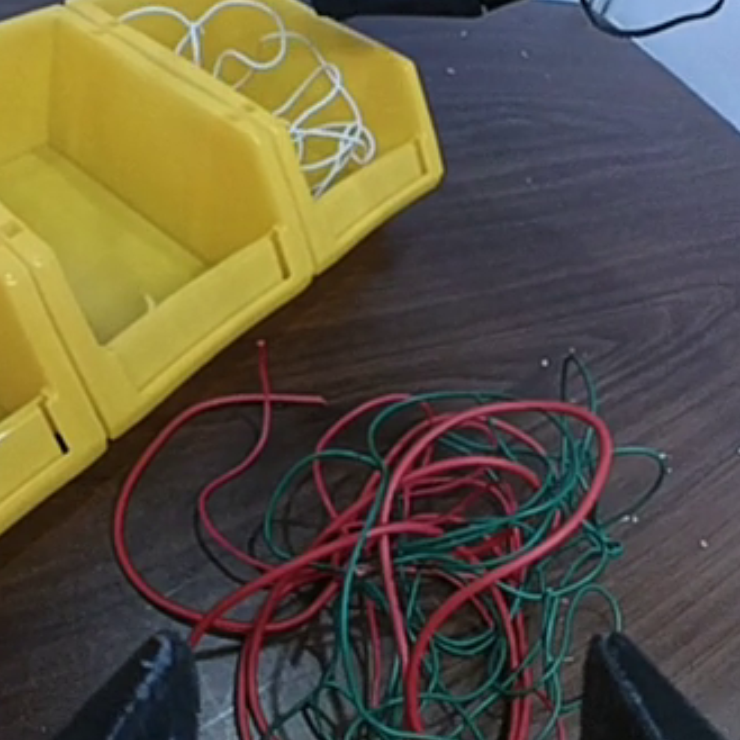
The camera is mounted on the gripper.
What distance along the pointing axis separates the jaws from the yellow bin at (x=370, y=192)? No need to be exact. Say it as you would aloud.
twenty-eight centimetres
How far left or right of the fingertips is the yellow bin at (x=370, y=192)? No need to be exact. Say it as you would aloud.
one centimetre left
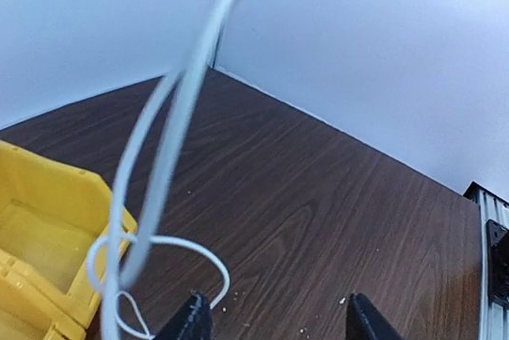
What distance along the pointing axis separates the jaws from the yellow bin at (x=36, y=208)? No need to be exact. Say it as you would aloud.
sixteen centimetres
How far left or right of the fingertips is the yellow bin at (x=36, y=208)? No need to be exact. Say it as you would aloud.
twenty-seven centimetres left
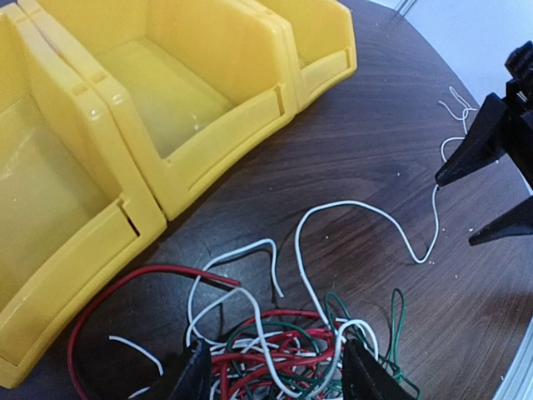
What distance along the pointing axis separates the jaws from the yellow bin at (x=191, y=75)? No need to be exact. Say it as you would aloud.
seventeen centimetres
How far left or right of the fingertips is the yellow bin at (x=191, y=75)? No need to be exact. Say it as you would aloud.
seven centimetres left
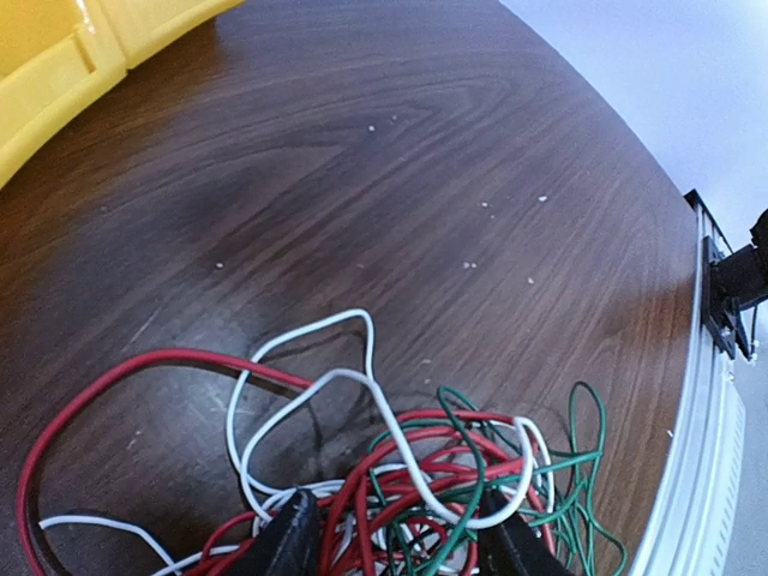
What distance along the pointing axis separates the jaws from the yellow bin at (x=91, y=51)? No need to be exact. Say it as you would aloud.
six centimetres
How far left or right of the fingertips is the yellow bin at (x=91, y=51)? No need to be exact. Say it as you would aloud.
eleven centimetres left
